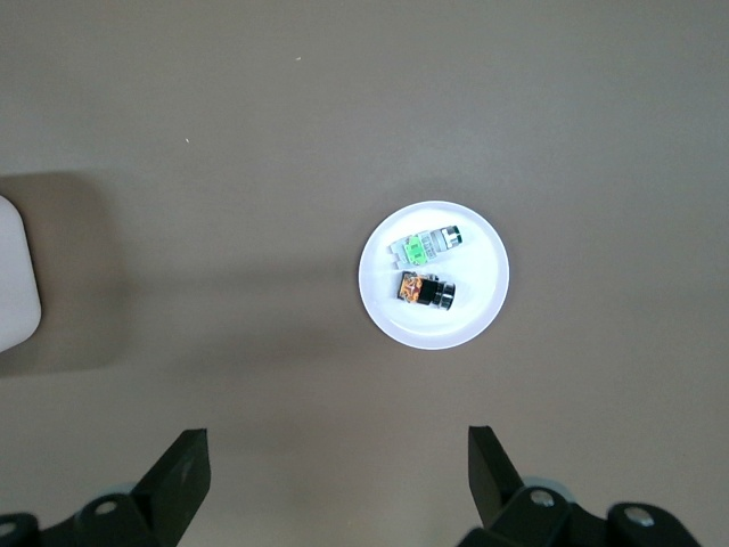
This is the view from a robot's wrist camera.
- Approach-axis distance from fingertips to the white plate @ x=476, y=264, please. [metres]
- 0.389 m
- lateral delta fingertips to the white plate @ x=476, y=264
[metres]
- 0.151 m right
